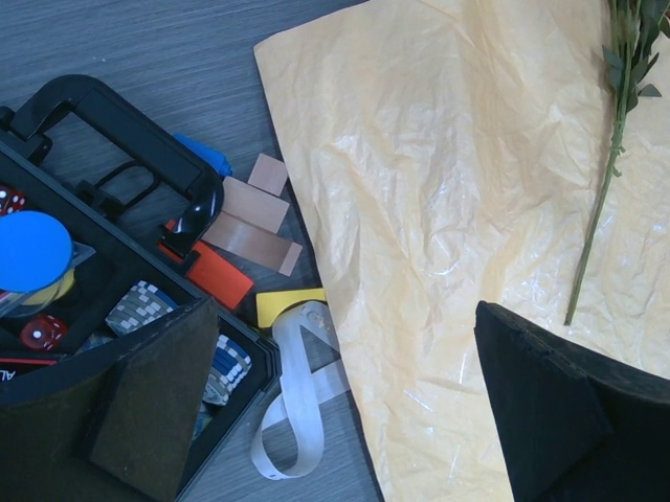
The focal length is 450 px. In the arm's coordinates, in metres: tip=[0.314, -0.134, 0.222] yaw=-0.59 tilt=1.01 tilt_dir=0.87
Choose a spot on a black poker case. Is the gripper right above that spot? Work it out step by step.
Black poker case: at (2, 140)
Spot straight below the gripper: (304, 308)
Offset right in the picture ≈ -0.190 m
Offset up in the picture ≈ 0.103 m
Picture right, in the arm's axes = (cos(yaw), sin(yaw)) = (cos(-0.59), sin(-0.59)) = (0.831, -0.556)
Picture up, in the arm's axes = (-sin(yaw), cos(yaw)) = (0.556, 0.831)
Move = offset right × picture right + offset up × picture up = -0.190 × (0.831, -0.556) + 0.103 × (0.556, 0.831) = (-0.101, 0.191) m
New position = tip + move = (0.314, -0.134) + (-0.101, 0.191) = (0.213, 0.057) m
Length of the move = √((-0.101)² + 0.191²) = 0.216 m
Lined up (within 0.02 m)? 0.216 ≥ 0.02, so no
